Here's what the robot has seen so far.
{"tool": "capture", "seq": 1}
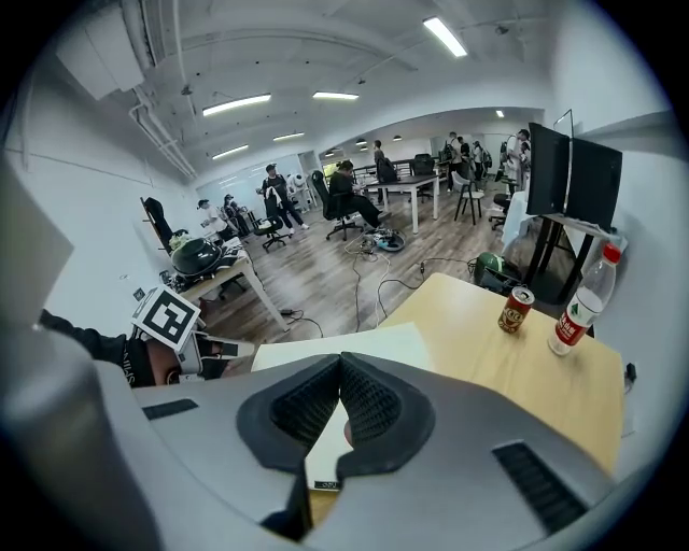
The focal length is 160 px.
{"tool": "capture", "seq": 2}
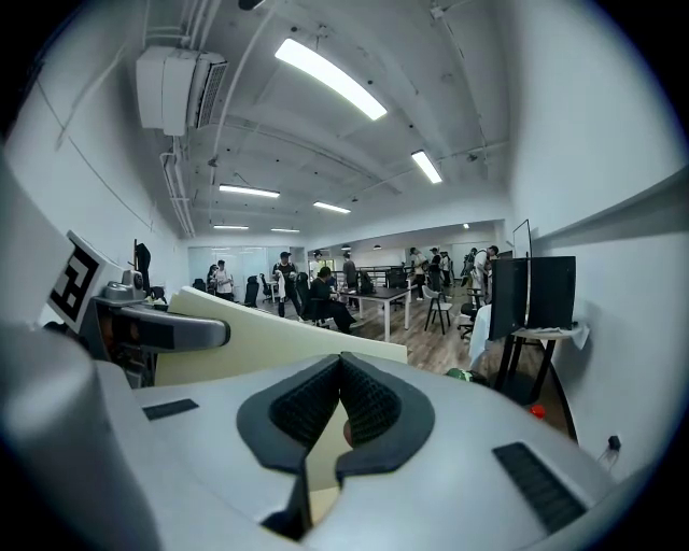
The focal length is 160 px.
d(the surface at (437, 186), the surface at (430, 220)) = 0.9m
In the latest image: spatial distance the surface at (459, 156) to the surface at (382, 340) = 3.7m
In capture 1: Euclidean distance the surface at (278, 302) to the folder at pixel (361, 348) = 1.7m
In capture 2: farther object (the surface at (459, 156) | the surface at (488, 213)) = the surface at (488, 213)
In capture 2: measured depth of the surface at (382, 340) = 2.5m
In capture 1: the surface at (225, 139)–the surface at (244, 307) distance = 5.6m
